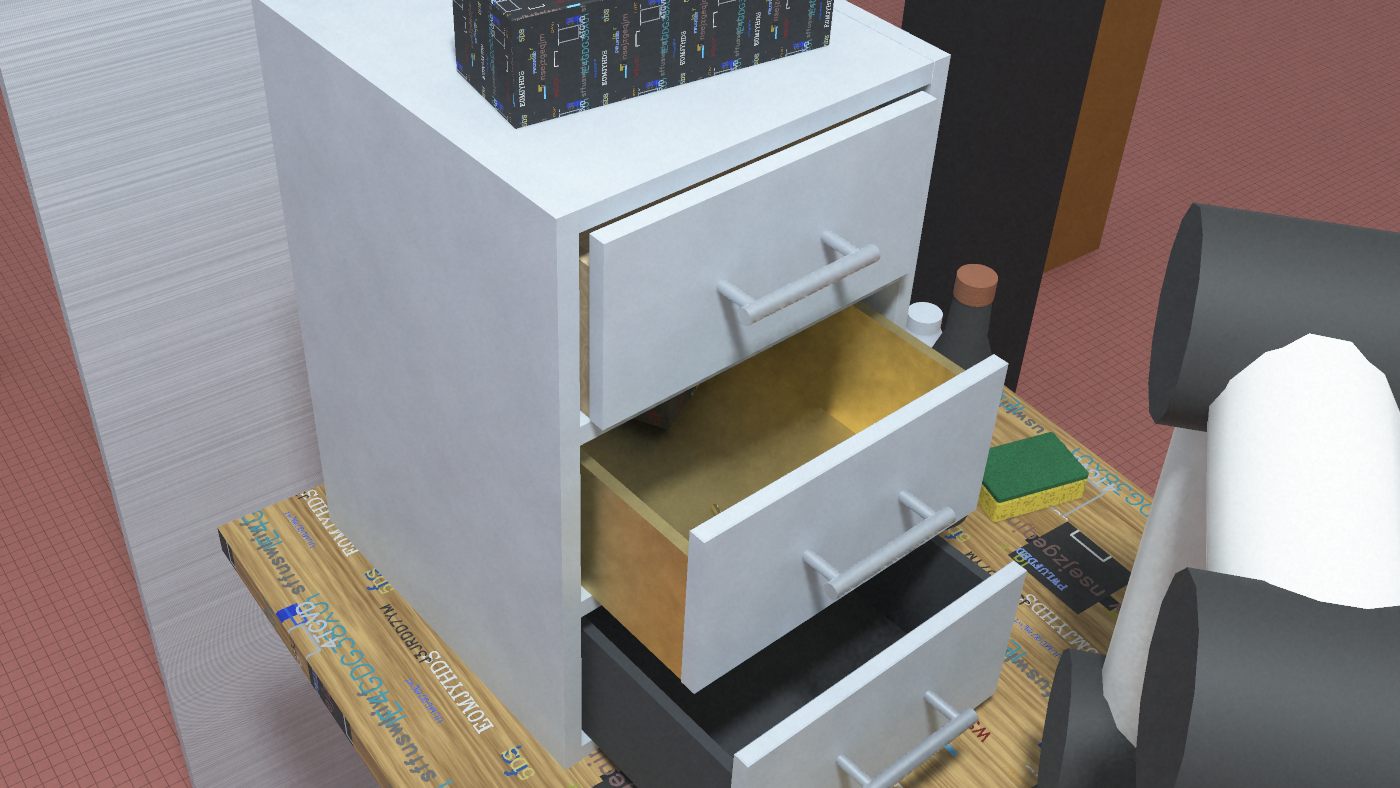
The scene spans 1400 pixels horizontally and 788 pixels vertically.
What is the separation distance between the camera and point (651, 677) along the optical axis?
1.098 metres

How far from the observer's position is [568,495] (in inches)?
35.16

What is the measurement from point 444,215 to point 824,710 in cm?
36.7

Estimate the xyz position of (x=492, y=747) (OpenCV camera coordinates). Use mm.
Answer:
(-143, 244, 1066)

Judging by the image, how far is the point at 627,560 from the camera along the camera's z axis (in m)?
0.908

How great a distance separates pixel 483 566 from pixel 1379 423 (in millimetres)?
571

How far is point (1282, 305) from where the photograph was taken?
2.259ft

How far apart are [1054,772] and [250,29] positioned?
0.916 meters

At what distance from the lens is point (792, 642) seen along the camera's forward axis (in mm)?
1129

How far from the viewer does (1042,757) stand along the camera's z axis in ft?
3.129

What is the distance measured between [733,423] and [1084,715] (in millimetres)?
335

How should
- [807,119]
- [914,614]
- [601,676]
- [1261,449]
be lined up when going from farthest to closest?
[914,614], [601,676], [807,119], [1261,449]

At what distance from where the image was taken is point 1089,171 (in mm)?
3039

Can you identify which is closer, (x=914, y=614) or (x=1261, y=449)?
(x=1261, y=449)

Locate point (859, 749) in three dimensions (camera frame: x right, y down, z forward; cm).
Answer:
(10.2, 22.8, 98.9)

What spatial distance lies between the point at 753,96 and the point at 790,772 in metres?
0.403

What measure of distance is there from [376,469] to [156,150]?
43.7cm

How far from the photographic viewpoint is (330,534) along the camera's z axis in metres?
1.215

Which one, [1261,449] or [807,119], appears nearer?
[1261,449]

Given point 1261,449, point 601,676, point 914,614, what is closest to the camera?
point 1261,449

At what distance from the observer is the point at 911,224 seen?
3.171 ft

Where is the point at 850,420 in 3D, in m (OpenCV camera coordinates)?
(0.106, 0.019, 1.089)
